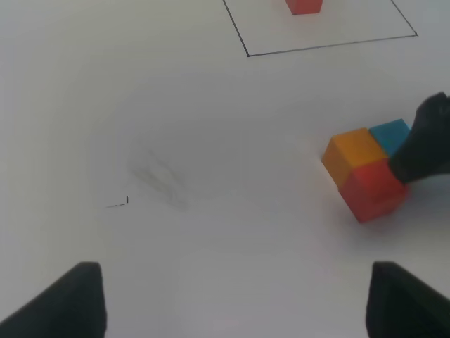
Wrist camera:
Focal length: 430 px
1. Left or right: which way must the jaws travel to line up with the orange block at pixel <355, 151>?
right
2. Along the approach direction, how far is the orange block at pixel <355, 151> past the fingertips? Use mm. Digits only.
261
